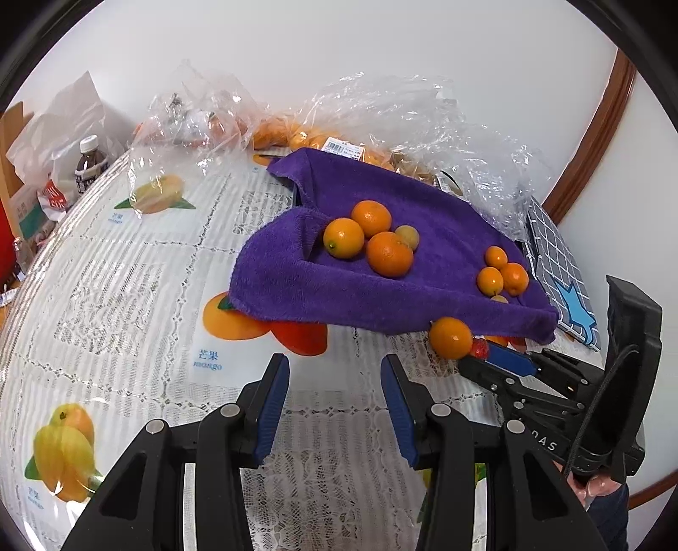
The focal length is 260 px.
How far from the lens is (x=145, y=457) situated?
49mm

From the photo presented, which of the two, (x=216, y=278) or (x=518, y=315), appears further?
(x=518, y=315)

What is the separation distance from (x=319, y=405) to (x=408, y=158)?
395 mm

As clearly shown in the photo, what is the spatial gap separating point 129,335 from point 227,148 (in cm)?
23.9

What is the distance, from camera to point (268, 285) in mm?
161

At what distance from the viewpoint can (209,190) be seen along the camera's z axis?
23.5 centimetres

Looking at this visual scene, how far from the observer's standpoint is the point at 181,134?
0.212 metres

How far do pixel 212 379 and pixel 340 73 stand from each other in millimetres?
474

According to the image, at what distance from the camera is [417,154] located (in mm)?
375

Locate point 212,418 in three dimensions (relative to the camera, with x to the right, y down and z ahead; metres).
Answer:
(-0.039, 0.039, 0.069)

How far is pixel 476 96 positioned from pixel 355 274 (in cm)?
51.3

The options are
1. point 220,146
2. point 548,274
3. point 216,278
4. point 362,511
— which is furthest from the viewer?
point 548,274

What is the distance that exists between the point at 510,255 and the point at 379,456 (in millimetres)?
343

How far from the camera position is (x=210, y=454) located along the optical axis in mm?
55

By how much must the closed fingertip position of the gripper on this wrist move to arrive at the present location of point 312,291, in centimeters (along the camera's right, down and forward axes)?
(-1.4, -3.6, 3.4)

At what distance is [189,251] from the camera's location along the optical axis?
0.180 meters

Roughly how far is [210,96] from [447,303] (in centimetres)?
35.1

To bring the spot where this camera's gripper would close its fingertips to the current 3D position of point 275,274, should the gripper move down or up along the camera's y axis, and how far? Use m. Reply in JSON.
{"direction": "up", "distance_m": 0.047}

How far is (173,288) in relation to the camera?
0.156 m

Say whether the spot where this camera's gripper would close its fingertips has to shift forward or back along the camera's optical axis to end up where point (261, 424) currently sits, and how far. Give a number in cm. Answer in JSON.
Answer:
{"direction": "back", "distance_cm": 5.8}

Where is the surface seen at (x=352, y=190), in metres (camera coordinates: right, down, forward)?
(0.021, -0.129, 0.307)

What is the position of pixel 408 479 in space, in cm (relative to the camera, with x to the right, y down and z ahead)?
(4.5, 11.3, 12.4)

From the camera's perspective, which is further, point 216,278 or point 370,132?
point 370,132

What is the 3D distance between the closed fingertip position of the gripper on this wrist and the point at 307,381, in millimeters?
31

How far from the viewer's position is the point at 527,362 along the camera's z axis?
0.171 meters

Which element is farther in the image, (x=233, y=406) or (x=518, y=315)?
(x=518, y=315)

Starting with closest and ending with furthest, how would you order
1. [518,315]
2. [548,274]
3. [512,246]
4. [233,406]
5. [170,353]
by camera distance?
1. [233,406]
2. [170,353]
3. [518,315]
4. [512,246]
5. [548,274]
